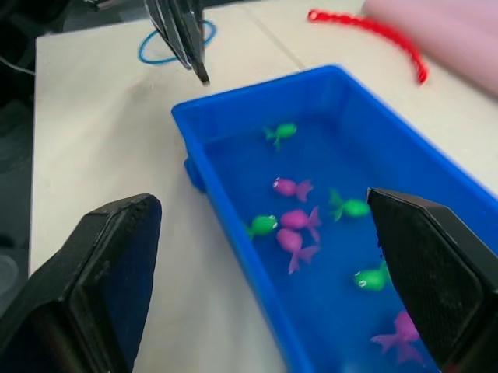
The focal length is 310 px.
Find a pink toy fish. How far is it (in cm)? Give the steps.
Position in the image: (285, 186)
Opposite edges: (275, 180), (308, 192)
Span in the image = sqrt((308 - 275)**2 + (192 - 180)**2) = 35 px
Real span ~ 3.6 cm
Depth = focal length * real span / span in the image = 310 * 3.6 / 35 = 31.9 cm
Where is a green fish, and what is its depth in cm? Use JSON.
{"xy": [285, 130], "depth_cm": 35.2}
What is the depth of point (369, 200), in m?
0.100
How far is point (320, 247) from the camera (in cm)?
26.6
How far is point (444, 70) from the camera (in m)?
0.498
